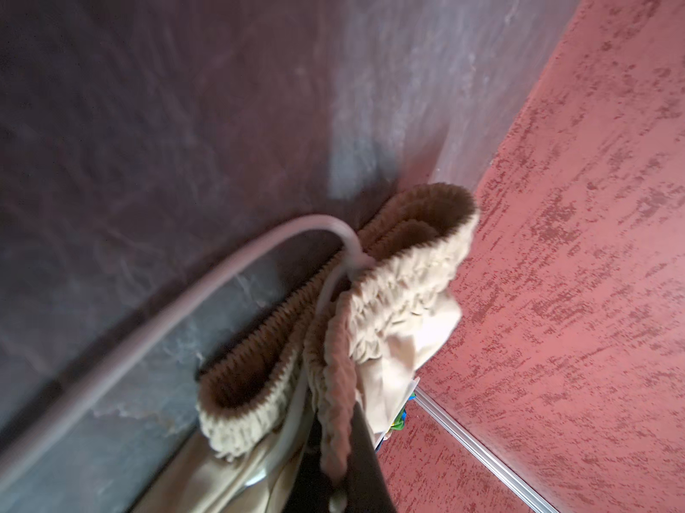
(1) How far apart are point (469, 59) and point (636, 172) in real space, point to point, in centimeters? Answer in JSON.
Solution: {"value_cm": 32.7}
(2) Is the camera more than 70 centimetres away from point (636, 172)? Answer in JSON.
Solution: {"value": false}
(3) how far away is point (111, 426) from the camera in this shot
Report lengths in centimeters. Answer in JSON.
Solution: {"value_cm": 7.5}
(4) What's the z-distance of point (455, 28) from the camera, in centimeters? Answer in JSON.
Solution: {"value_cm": 10.2}
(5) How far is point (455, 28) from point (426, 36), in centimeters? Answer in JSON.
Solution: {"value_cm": 2.2}
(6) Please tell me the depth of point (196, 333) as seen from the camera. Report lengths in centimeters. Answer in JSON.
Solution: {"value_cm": 8.2}
